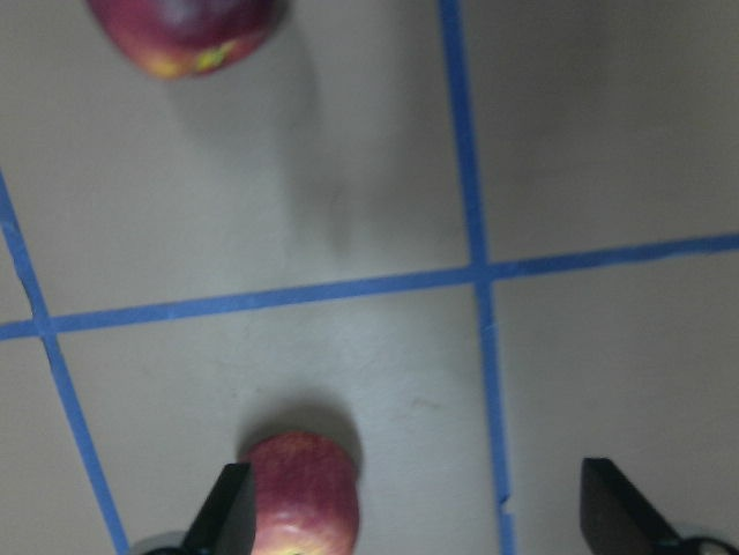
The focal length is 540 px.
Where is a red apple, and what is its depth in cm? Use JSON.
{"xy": [303, 491], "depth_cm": 27.7}
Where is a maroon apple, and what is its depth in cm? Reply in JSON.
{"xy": [185, 29], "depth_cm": 20.7}
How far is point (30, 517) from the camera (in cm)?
34.6
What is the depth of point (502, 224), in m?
0.292
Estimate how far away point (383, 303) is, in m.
0.303
